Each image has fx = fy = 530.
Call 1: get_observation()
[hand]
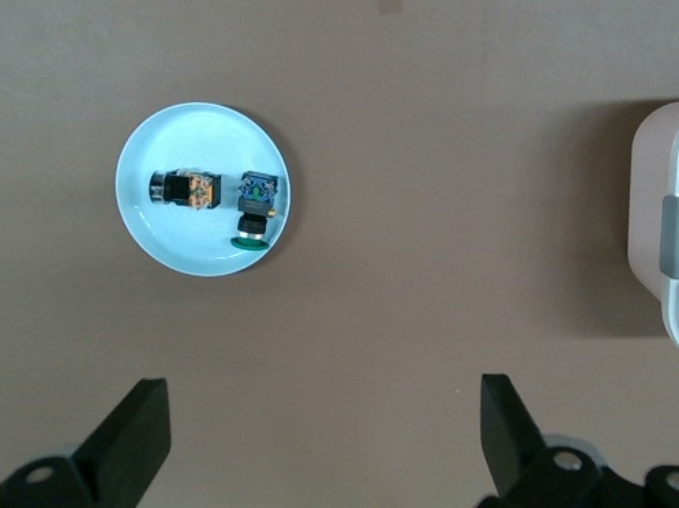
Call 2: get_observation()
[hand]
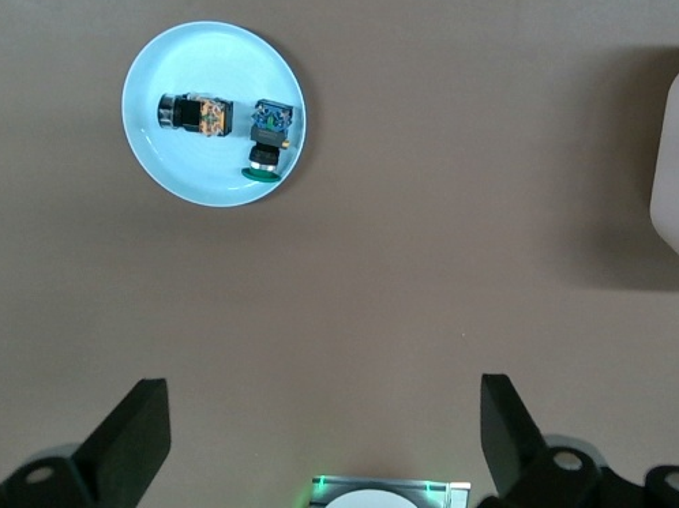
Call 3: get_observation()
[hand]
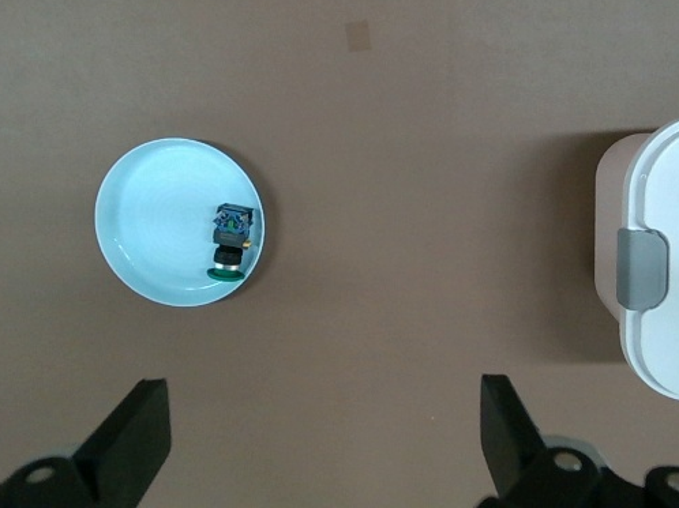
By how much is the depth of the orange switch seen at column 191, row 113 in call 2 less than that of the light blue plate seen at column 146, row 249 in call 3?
8 cm.
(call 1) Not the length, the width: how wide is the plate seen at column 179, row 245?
About 19 cm.
